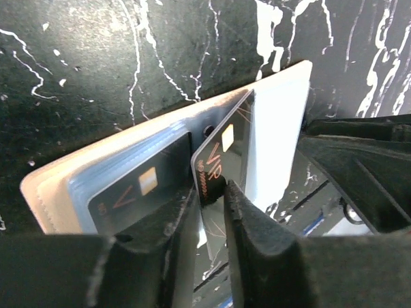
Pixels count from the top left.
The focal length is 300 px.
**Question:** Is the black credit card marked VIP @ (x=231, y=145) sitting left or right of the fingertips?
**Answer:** Hmm, right.

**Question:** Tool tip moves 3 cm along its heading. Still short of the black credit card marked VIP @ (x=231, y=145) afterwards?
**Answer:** no

